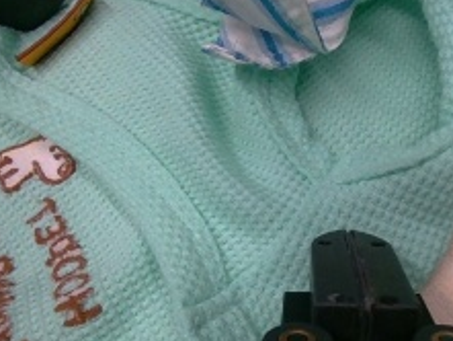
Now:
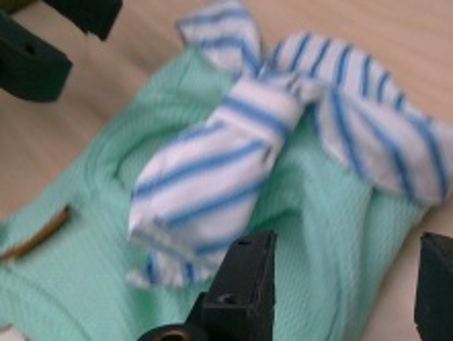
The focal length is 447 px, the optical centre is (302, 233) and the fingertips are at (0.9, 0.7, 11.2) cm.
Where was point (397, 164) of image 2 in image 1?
out of view
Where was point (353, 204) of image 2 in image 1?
out of view
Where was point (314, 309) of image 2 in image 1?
out of view
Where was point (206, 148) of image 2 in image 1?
out of view
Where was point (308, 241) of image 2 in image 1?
[443, 5]
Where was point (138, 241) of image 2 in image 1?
[207, 9]
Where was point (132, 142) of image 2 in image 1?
out of view
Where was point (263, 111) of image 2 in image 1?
out of view
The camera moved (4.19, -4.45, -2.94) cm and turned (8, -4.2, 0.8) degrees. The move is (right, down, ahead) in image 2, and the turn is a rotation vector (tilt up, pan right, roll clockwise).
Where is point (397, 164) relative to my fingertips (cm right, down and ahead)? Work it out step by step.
Match in image 1: out of view, so can't triangulate
Depth ≈ 14.9 cm
Right of the camera = (x - centre x) · depth / focal length = (397 - 302) · 14.9 / 447 = 3.2 cm
Down from the camera = (y - centre y) · depth / focal length = (164 - 233) · 14.9 / 447 = -2.3 cm
From the fingertips = (right, down, depth) - fingertips = (3.2, -2.3, 14.9) - (0.9, 0.7, 11.2) = (2.3, -3.0, 3.7) cm
Would closing now pinch that exact spot? no
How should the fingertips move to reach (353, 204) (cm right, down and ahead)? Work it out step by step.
Match in image 1: out of view, so can't triangulate
Depth ≈ 14.7 cm
Right of the camera = (x - centre x) · depth / focal length = (353 - 302) · 14.7 / 447 = 1.7 cm
Down from the camera = (y - centre y) · depth / focal length = (204 - 233) · 14.7 / 447 = -1.0 cm
From the fingertips = (right, down, depth) - fingertips = (1.7, -1.0, 14.7) - (0.9, 0.7, 11.2) = (0.8, -1.7, 3.5) cm
Would closing now pinch that exact spot? no
